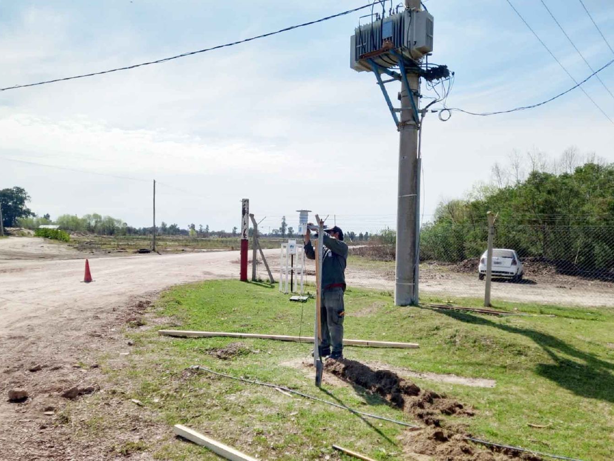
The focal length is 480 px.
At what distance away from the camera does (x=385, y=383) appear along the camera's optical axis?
5.81 metres

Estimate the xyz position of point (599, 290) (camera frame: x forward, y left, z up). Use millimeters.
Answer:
(18149, -11004, -2250)

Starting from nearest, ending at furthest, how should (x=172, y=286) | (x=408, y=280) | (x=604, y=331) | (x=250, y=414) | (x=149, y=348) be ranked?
(x=250, y=414), (x=149, y=348), (x=604, y=331), (x=408, y=280), (x=172, y=286)

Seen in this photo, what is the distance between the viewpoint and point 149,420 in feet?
15.7

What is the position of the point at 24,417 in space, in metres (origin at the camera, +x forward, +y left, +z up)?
(4.76, 2.87, -1.90)

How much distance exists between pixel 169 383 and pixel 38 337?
338 centimetres

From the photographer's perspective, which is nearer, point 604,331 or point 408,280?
point 604,331

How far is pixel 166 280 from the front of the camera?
663 inches

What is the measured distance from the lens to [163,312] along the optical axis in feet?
35.0

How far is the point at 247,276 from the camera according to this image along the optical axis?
19.0 meters

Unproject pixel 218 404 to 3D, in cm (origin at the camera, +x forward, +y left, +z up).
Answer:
(524, 99, -192)

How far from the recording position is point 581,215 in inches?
843

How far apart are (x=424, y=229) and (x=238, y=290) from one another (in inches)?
650

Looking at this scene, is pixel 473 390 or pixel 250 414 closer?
pixel 250 414

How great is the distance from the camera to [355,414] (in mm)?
5103

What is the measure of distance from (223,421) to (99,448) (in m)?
1.17

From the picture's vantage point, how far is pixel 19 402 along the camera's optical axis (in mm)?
5116

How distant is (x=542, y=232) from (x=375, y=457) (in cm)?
2067

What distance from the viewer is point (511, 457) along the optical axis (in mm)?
4273

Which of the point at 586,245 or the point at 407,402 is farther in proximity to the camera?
the point at 586,245

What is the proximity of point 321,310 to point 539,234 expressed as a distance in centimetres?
1842

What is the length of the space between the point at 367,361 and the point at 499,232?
61.7ft

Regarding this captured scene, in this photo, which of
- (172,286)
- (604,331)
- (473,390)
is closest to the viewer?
(473,390)
